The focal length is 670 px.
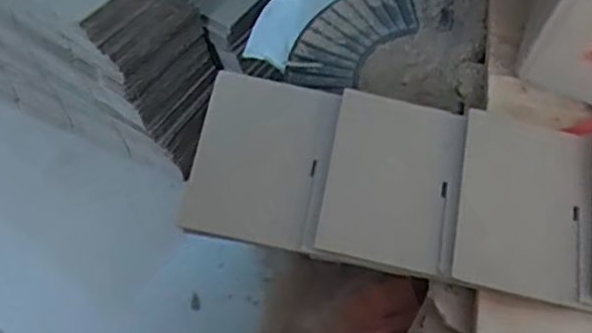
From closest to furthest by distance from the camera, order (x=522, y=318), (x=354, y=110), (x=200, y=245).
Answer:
(x=522, y=318) → (x=354, y=110) → (x=200, y=245)

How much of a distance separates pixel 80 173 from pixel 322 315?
0.46 meters

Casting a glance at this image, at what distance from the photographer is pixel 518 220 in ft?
1.60

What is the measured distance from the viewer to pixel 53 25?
2.417ft

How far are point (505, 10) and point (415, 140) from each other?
18.0cm

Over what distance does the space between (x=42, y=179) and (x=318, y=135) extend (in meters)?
0.52

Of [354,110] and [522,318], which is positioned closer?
[522,318]

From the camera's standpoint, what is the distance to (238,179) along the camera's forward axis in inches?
19.83

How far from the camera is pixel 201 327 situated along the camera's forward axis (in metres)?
0.81

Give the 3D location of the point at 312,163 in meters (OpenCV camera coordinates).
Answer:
(0.012, -0.002, 0.512)

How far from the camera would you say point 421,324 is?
1.640ft

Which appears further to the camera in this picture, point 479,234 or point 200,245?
point 200,245

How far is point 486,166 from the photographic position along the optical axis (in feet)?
1.66

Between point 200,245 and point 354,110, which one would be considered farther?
point 200,245

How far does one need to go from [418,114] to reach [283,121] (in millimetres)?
105

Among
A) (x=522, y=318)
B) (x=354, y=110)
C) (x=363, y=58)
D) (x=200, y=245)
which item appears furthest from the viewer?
(x=200, y=245)

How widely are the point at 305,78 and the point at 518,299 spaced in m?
0.25

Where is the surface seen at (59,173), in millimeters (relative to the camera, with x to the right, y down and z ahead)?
(-314, 9, 893)

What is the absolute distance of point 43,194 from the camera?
0.89 m

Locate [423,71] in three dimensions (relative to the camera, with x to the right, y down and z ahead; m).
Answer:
(0.112, -0.084, 0.590)

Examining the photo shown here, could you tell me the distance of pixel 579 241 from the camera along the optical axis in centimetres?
48.4

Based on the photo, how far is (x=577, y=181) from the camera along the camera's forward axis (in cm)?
51.1

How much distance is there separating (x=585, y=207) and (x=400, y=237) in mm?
138
